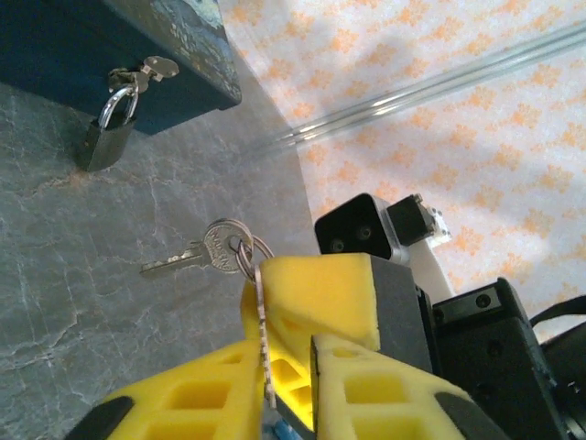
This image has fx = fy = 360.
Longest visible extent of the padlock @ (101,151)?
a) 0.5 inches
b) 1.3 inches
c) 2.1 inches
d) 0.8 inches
c) 2.1 inches
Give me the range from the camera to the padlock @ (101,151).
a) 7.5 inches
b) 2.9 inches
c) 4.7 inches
a) 7.5 inches
